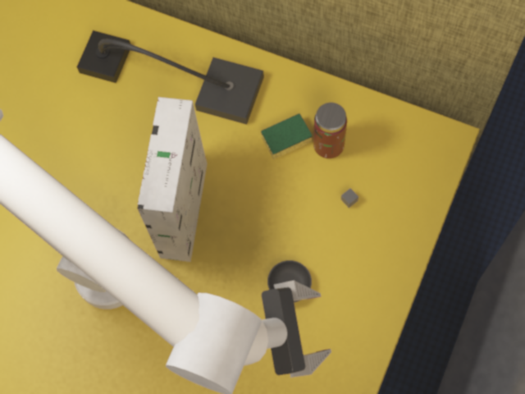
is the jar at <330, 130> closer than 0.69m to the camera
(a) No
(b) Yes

a

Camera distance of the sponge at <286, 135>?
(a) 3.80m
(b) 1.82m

b

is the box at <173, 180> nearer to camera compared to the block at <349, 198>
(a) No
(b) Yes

b

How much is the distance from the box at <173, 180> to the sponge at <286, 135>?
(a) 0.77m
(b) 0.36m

b

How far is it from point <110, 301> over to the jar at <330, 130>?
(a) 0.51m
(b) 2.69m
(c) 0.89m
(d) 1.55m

a

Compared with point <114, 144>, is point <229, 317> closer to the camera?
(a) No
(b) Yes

b

